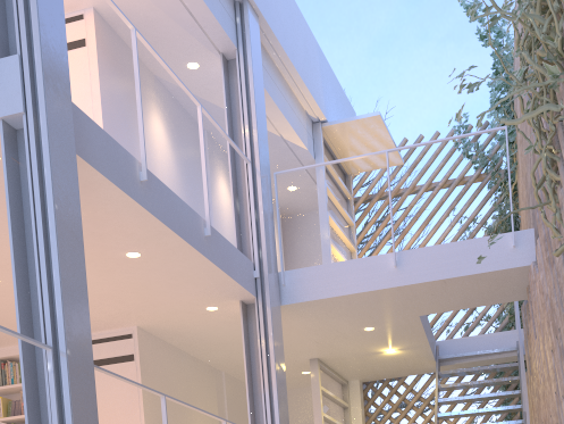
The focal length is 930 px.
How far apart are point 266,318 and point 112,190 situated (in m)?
1.33

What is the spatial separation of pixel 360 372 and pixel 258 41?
2.04 m

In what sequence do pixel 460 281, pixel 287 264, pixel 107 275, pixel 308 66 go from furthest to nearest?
pixel 287 264, pixel 308 66, pixel 460 281, pixel 107 275

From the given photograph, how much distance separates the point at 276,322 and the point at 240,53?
49.6 inches

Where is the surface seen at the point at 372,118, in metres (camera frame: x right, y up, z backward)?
(0.55, 0.51, -6.31)

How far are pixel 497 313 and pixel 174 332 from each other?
236 cm

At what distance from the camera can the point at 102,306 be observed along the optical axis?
4787 mm

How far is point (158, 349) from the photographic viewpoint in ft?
17.3

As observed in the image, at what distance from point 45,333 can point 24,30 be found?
0.86 meters

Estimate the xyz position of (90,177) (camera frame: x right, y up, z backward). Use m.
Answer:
(-0.64, 0.09, -3.56)

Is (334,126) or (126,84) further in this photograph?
(334,126)

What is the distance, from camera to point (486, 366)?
5.97 metres

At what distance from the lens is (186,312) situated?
4.94 metres

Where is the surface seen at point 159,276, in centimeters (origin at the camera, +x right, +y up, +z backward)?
(-54, -27, -446)

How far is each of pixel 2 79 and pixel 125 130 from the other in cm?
172

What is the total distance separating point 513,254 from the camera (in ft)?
15.1

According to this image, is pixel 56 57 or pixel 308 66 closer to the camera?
pixel 56 57

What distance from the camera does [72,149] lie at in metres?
3.23

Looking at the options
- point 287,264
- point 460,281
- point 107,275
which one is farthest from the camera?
point 287,264

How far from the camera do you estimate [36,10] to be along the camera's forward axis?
3242 millimetres

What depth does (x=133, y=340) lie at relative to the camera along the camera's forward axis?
200 inches

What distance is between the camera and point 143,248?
4147 mm

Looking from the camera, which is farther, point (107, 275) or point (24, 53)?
point (107, 275)
